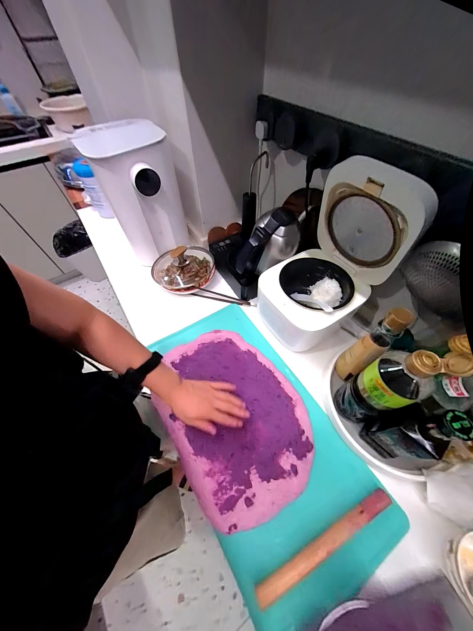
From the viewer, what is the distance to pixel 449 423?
29.3 cm

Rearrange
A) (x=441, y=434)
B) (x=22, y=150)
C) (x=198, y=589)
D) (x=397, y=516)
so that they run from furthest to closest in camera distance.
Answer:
(x=22, y=150), (x=198, y=589), (x=397, y=516), (x=441, y=434)

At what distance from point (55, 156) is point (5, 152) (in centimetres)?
44.9

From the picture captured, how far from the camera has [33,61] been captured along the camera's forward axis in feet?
4.71

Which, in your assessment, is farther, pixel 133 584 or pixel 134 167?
pixel 133 584

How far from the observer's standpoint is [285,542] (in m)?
0.38

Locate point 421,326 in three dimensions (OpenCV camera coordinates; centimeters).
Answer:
(43.0, 2.5, 50.1)

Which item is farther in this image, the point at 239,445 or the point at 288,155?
the point at 288,155

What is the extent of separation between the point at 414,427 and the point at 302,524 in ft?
0.87

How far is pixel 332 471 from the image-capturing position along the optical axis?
443 millimetres

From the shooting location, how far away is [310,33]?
0.54 m

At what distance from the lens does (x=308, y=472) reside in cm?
43.4

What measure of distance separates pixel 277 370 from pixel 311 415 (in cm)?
12.7

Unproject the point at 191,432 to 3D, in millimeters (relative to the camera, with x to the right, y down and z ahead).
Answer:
(-101, 261, 479)

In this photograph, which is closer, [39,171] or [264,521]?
[264,521]

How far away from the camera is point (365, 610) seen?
248mm

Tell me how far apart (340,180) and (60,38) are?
93.2cm

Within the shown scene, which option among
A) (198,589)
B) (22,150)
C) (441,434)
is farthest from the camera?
(22,150)

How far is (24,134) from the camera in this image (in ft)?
4.75

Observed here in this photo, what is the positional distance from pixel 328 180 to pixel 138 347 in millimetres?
518

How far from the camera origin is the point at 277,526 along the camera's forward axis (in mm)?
399

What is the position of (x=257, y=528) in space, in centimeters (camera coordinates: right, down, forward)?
(4.0, 39.7, 40.3)

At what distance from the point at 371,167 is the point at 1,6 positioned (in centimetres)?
243.3
